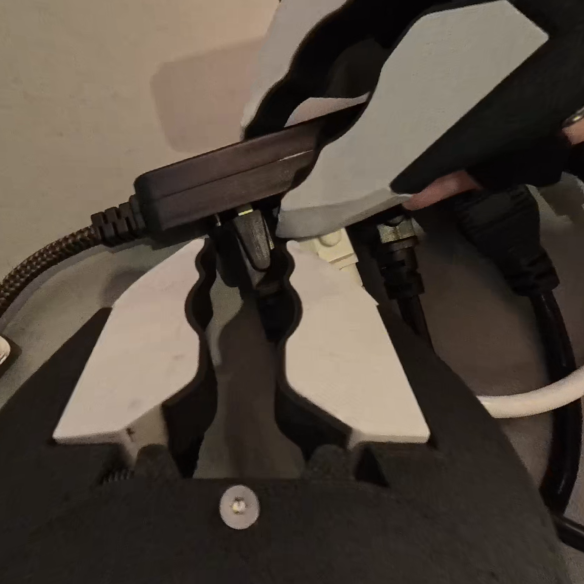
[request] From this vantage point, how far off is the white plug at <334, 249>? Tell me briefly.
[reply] About 13cm.
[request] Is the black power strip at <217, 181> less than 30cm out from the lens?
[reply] Yes.
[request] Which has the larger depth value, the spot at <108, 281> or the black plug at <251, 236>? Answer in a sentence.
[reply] The spot at <108, 281> is further away.
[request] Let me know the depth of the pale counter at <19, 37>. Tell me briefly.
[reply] Roughly 15cm.
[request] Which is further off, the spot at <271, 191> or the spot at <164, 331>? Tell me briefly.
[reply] the spot at <271, 191>
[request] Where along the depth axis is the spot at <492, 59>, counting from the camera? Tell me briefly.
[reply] Around 7cm.
